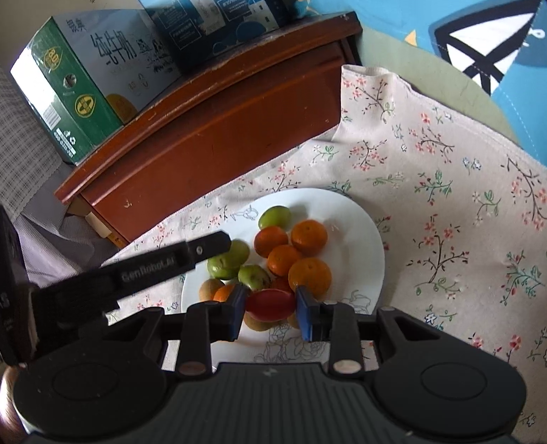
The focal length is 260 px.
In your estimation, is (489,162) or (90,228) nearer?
(489,162)

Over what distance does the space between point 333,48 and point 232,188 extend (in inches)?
9.35

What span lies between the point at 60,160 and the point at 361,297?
2.609 ft

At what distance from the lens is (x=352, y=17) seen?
0.767ft

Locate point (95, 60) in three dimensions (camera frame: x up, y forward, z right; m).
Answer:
(0.210, 0.230, -0.226)

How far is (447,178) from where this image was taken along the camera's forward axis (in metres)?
0.213

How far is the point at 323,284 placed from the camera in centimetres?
19.6

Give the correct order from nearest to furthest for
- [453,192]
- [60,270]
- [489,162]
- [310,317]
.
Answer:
1. [310,317]
2. [489,162]
3. [453,192]
4. [60,270]

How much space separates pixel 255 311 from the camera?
131 millimetres

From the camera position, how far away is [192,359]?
5.9 cm

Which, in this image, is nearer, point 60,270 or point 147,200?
point 147,200

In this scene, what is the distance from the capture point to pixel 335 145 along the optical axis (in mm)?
323

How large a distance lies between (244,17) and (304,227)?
1.366 feet

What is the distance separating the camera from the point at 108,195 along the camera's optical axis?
342mm

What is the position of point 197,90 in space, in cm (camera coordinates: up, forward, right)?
(15.2, 26.5, -8.6)

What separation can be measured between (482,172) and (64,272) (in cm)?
74.3

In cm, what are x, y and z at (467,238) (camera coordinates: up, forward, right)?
(-1.3, 18.2, 16.8)

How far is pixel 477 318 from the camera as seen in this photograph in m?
0.138

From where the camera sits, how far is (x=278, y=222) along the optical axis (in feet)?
0.854

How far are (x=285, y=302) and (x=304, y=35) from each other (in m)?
0.280

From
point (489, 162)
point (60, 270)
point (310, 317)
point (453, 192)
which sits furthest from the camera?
point (60, 270)

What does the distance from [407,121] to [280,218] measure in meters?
0.169

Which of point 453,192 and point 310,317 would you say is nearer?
point 310,317
